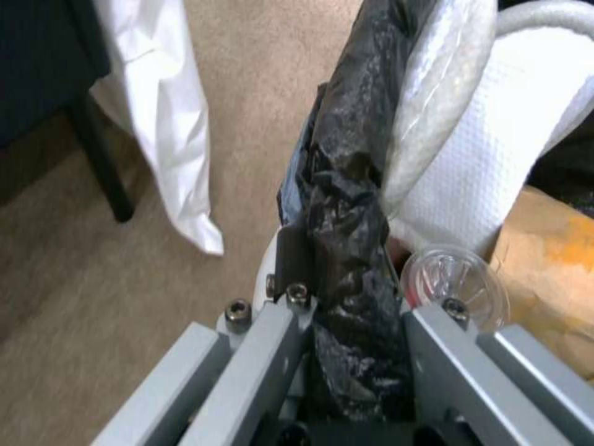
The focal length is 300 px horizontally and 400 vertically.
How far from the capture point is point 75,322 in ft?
1.22

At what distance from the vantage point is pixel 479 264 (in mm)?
169

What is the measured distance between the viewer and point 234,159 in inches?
20.22

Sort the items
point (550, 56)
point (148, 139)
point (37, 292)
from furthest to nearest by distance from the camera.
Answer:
1. point (37, 292)
2. point (148, 139)
3. point (550, 56)

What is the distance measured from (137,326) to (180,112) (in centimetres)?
21.1

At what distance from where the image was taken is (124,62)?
28.9 centimetres

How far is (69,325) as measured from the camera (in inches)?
14.57

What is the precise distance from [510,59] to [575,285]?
0.09 m

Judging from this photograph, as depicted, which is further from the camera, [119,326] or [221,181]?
[221,181]

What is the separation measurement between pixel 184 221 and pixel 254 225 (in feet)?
0.38

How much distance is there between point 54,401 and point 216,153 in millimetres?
325

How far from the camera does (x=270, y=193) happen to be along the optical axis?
0.50 m

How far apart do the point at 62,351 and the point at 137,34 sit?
0.29 metres

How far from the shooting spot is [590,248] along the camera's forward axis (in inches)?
6.32

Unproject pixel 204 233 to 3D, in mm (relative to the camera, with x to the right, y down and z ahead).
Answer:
(-127, 14, 423)

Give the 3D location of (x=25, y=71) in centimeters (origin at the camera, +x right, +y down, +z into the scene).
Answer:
(-20.9, -8.6, 23.3)

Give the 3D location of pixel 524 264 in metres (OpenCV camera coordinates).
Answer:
(0.125, 0.018, 0.163)

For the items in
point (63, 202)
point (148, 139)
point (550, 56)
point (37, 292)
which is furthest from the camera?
point (63, 202)

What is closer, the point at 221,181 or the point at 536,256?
the point at 536,256

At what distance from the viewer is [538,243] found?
0.543 ft

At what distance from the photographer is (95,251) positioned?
16.12 inches

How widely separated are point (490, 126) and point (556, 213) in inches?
2.51
